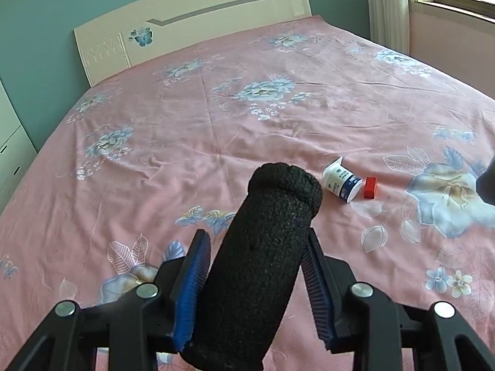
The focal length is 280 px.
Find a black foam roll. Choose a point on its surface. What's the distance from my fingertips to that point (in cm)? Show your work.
Where the fingertips would meet: pixel (257, 241), depth ≈ 13.1 cm
Black foam roll: pixel (254, 277), depth ≈ 8.9 cm
Forward = object depth - fingertip depth = 8.9 - 13.1 = -4.2 cm
Right of the fingertips ≈ -0.1 cm
Down from the fingertips ≈ 0.2 cm
Total distance = sqrt(forward^2 + right^2 + down^2) = sqrt((-4.2)^2 + (-0.1)^2 + 0.2^2) = 4.2 cm
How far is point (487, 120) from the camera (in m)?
0.58
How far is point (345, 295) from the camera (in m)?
0.08
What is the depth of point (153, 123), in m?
0.98
